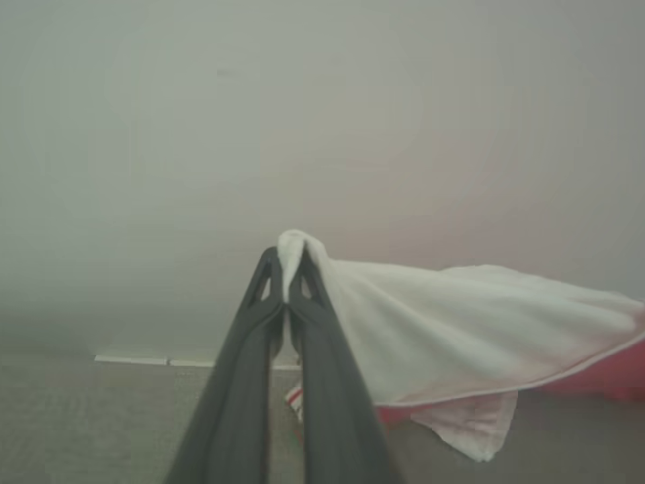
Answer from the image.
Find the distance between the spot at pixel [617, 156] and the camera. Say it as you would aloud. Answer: Thirty-one centimetres
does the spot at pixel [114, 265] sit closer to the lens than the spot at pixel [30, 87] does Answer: No
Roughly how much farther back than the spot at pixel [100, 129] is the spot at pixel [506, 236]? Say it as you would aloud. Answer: Nine centimetres
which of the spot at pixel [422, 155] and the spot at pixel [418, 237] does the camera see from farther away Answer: The spot at pixel [418, 237]
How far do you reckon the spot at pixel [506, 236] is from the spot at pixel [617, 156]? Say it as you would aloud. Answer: Twelve centimetres
